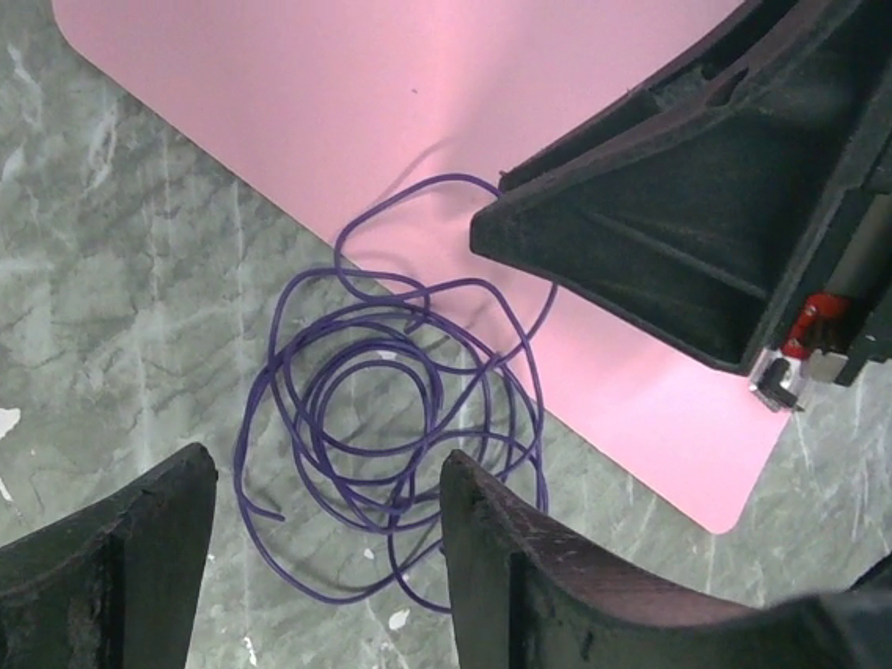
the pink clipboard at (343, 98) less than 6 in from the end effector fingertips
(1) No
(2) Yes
(2) Yes
